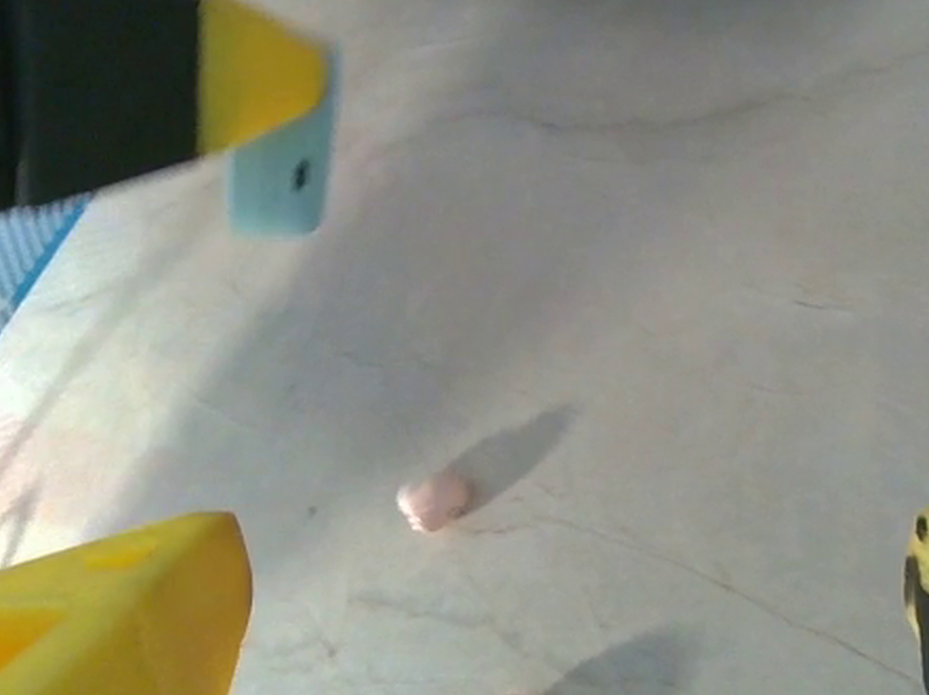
Input: Find the depth of the held case located at (280, 171).
1) 5.8 cm
2) 39.8 cm
3) 11.0 cm
4) 20.9 cm
Output: 4)
Input: Operator check: the held case located at (280, 171) left or right of TCP?
1) left
2) right
Output: 1)
